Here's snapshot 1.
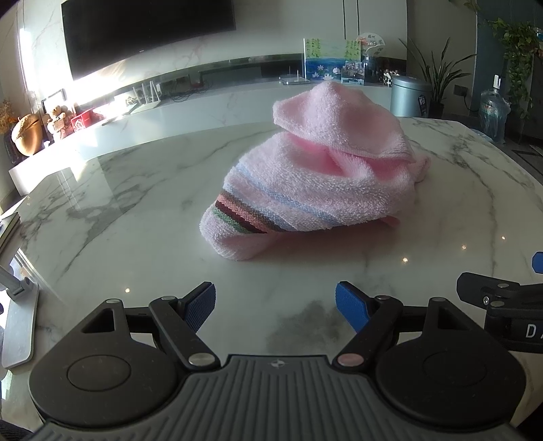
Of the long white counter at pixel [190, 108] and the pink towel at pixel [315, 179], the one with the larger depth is the long white counter.
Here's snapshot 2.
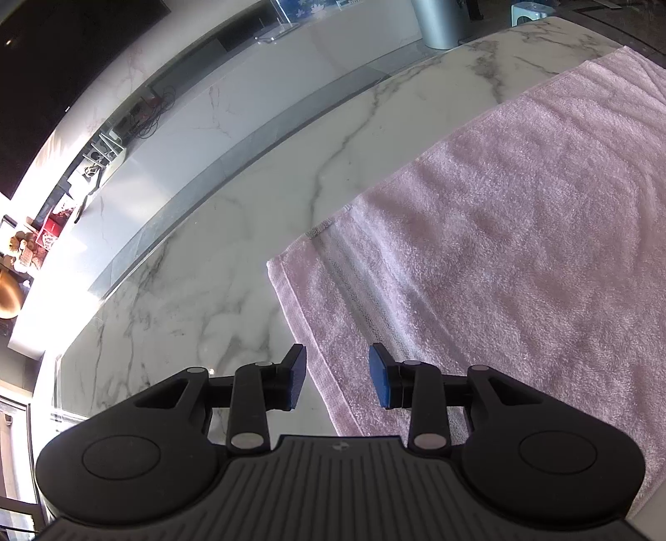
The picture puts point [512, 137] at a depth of 21.8 centimetres.
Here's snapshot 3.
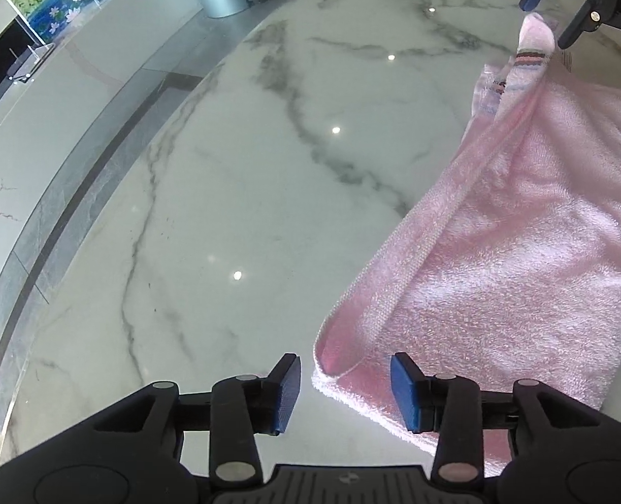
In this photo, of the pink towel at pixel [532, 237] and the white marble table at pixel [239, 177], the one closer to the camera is the pink towel.
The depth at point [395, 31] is 30.3 centimetres.
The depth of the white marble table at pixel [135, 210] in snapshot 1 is 27.4 centimetres.
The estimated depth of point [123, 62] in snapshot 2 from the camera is 82.1 centimetres.
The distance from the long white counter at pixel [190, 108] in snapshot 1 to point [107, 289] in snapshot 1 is 131.3 centimetres.
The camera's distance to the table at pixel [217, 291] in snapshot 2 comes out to 26.6 centimetres.
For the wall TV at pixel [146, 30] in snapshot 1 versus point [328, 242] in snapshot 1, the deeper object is the wall TV at pixel [146, 30] in snapshot 1.
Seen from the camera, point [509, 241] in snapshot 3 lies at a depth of 20.5 centimetres.
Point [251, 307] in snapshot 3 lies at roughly 23.1 centimetres from the camera.
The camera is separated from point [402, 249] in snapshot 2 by 21.3 centimetres.
